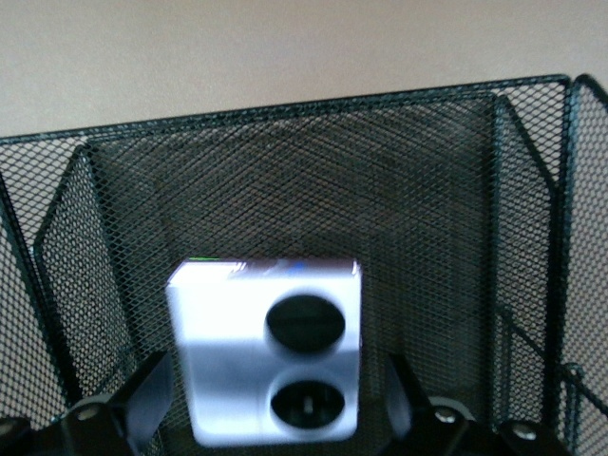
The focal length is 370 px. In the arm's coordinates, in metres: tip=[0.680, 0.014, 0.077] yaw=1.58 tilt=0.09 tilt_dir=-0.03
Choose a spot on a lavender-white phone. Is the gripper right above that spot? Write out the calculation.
Lavender-white phone: pixel (266, 351)
Going straight down, the gripper lands at: (282, 363)
Error right in the picture ≈ -0.006 m
Error up in the picture ≈ 0.012 m
Picture right, in the arm's axes = (cos(yaw), sin(yaw)) = (cos(1.58), sin(1.58)) = (-0.009, 1.000)
Picture up, in the arm's axes = (-sin(yaw), cos(yaw)) = (-1.000, -0.009)
Move = error right × picture right + error up × picture up = -0.006 × (-0.009, 1.000) + 0.012 × (-1.000, -0.009) = (-0.012, -0.006) m
New position = tip + move = (0.680, 0.014) + (-0.012, -0.006) = (0.668, 0.008) m
Length of the move = √((-0.012)² + (-0.006)²) = 0.013 m
Lined up (within 0.02 m)? 0.013 < 0.02, so yes
